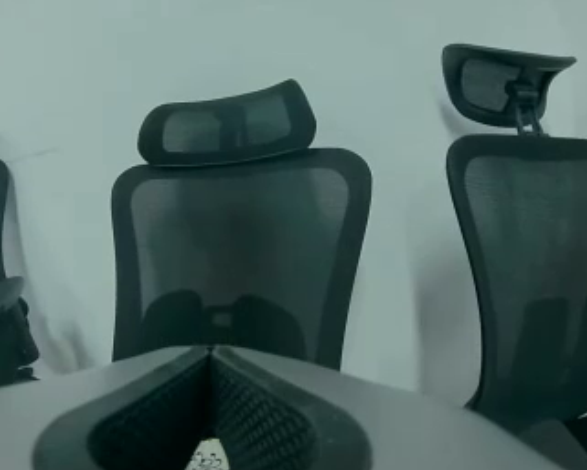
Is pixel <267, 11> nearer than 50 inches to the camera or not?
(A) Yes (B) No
A
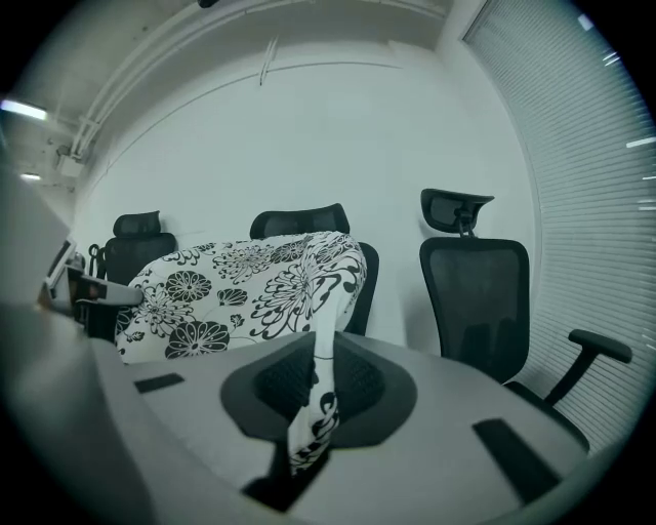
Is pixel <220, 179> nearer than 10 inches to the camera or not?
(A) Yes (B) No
B
